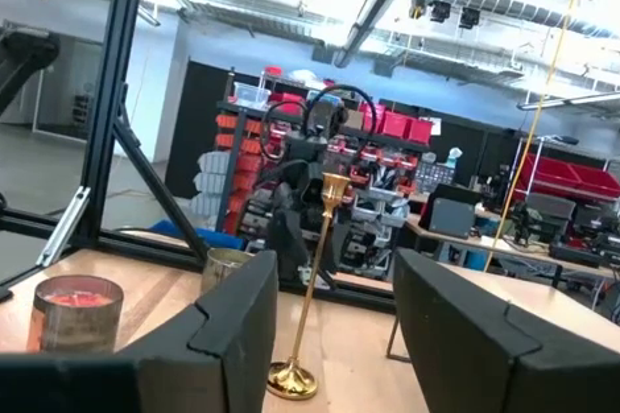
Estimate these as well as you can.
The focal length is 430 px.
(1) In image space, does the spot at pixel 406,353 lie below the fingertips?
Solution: Yes.
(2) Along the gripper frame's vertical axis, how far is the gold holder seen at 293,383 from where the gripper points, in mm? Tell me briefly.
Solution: The gripper should go 308mm down.
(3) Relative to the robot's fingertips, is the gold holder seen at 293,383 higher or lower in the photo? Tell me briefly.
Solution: The gold holder seen at 293,383 is lower in the photo.
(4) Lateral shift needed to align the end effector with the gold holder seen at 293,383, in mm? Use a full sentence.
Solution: The left-right offset of the gold holder seen at 293,383 with respect to the end effector is 12mm left.
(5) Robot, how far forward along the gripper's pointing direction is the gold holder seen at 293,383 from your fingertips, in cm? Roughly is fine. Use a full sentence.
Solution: In the pointing direction, the distance still to close between the jaws and the gold holder seen at 293,383 is 28cm.
